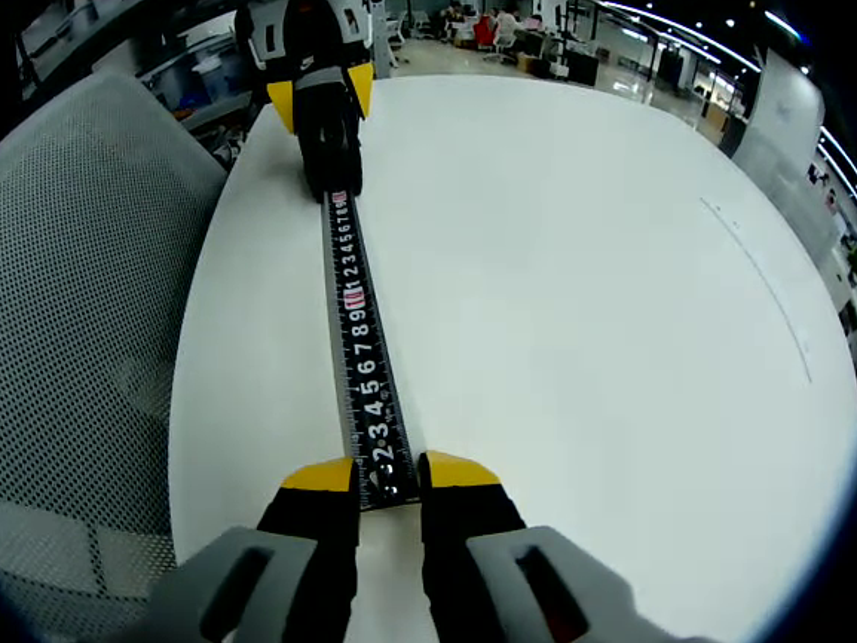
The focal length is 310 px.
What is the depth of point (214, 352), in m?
0.164
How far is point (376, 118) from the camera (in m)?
0.345
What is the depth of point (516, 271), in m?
0.186
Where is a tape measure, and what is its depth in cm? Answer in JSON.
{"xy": [373, 418], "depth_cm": 12.4}
